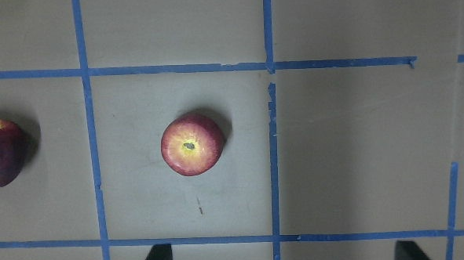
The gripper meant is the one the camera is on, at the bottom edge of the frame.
<question>For the fingers to point straight at the red apple at pixel 192,139, how much horizontal and vertical travel is needed? Reply in plain English.</question>
<answer>Correction is 8.4 cm to the left and 0.5 cm up.</answer>
<question>How far ahead of the fingertips is the red apple at pixel 192,139, measured along the gripper's pointing direction? Reply in plain English.</question>
<answer>About 26.0 cm.</answer>
